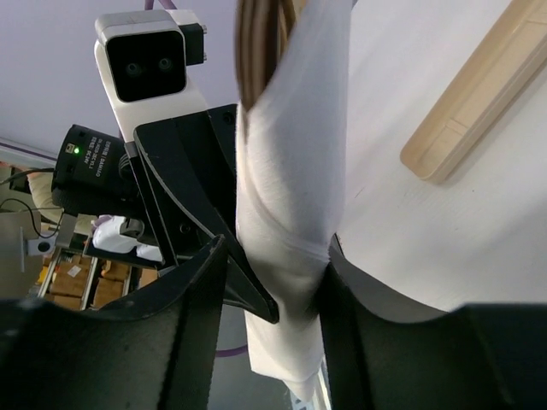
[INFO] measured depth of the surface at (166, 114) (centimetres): 19.9
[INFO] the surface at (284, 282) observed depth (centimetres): 13.0
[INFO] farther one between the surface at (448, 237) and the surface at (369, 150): surface at (369, 150)
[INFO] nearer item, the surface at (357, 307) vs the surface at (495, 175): surface at (357, 307)
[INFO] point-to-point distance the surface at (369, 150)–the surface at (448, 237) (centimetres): 14.9
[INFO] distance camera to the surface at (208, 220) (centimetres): 16.3
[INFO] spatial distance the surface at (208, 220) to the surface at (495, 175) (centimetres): 22.4
